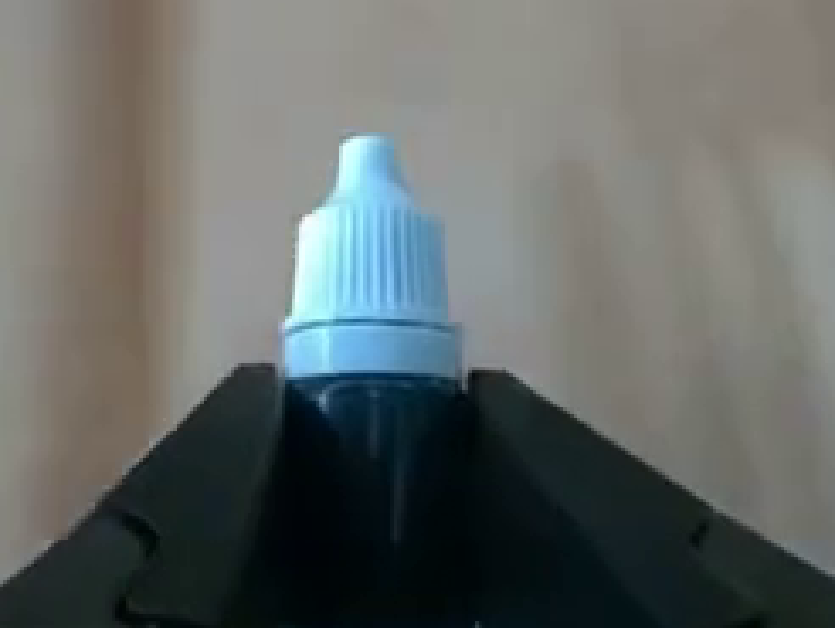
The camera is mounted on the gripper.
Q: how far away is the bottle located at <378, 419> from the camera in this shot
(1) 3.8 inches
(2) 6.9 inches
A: 1
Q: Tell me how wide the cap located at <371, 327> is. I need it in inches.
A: 0.6 inches
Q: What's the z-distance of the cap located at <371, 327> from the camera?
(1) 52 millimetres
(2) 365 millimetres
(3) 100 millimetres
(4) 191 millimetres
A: 3
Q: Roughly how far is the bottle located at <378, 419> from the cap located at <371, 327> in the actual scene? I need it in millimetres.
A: 8 millimetres
